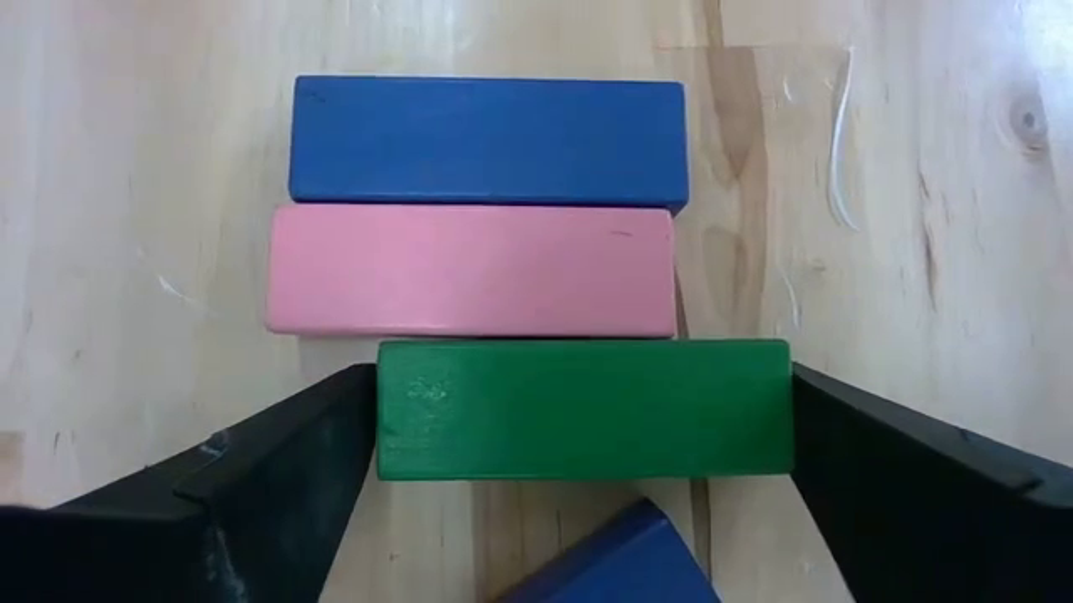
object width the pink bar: 2cm
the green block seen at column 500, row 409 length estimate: 7cm
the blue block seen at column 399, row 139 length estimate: 7cm
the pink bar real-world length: 7cm
